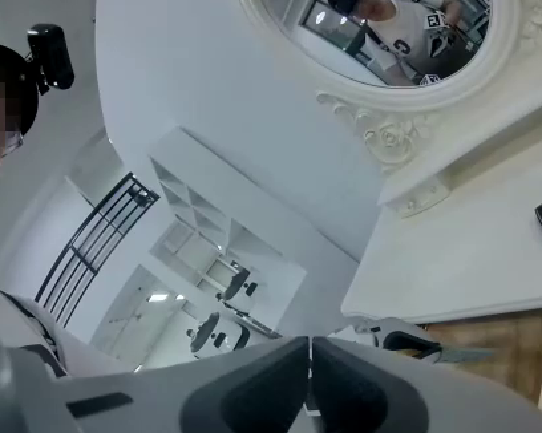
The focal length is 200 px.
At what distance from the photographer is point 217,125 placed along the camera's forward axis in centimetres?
99.0

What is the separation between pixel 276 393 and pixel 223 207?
1052mm

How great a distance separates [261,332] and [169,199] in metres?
1.716

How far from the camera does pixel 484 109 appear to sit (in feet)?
0.850

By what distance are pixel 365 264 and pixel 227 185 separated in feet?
2.790

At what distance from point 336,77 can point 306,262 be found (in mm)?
884

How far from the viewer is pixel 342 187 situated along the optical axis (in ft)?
2.633

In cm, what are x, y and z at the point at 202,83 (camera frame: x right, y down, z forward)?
(-31.8, -58.7, 82.0)

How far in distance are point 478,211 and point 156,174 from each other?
5.107 ft

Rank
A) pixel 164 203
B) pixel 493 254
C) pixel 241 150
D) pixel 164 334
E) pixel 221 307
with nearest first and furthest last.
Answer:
pixel 493 254
pixel 241 150
pixel 221 307
pixel 164 203
pixel 164 334

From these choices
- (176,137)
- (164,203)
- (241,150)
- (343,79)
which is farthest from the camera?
(164,203)

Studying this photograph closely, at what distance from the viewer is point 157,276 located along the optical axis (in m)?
2.724

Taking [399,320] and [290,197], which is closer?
[399,320]

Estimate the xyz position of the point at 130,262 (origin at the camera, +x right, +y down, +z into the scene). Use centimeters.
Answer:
(-208.3, 61.7, 271.7)

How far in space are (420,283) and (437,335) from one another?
0.149m

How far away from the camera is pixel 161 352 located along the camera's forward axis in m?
3.874

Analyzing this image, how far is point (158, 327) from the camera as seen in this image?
13.210ft

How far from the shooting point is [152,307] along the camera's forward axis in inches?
153.80

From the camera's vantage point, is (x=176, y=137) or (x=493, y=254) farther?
(x=176, y=137)

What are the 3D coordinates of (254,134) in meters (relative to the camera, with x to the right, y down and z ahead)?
(-0.081, -0.364, 0.886)

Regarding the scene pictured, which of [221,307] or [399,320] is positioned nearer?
[399,320]

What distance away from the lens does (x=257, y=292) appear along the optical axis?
2.255m

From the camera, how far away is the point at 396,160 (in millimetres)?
500
